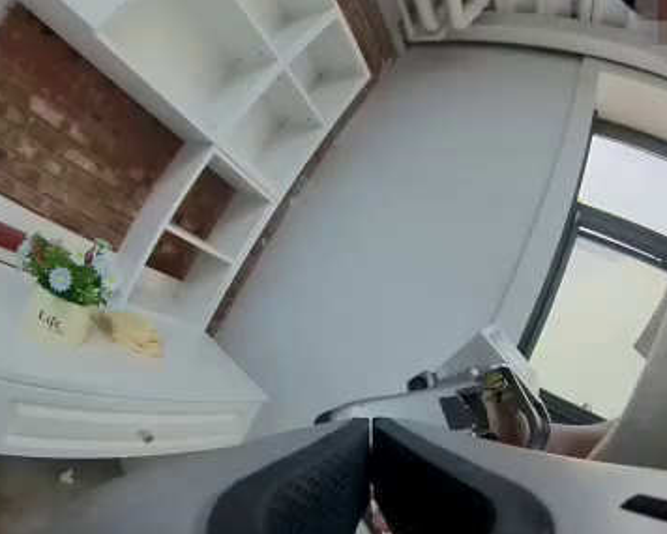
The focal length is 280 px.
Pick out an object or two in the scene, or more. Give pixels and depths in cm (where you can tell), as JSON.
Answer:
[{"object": "cloth", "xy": [137, 336], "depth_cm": 54.8}, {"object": "pot", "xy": [57, 308]}]

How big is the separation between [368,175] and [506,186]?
61.1cm

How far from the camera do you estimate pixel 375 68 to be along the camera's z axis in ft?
4.946

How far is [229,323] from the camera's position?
1.330 metres

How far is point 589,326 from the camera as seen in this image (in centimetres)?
87.9

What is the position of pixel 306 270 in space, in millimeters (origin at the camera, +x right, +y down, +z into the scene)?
(-118, 16, 1223)

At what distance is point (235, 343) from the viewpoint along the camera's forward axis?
49.73 inches

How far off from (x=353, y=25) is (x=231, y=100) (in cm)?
100.8

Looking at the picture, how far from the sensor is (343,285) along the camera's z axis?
43.54 inches

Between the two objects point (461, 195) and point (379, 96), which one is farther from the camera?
point (379, 96)

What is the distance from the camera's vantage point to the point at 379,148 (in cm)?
131.0

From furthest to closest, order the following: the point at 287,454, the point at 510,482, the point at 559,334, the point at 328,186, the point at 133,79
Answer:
the point at 328,186
the point at 559,334
the point at 133,79
the point at 287,454
the point at 510,482

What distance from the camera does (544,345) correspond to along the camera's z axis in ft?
3.105

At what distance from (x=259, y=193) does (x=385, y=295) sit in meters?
0.564

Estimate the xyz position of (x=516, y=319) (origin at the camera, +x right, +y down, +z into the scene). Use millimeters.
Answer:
(562, 161, 756)

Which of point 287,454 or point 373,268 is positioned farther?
point 373,268

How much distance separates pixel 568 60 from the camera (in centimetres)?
100.0

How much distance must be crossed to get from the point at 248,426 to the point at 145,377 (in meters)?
0.332
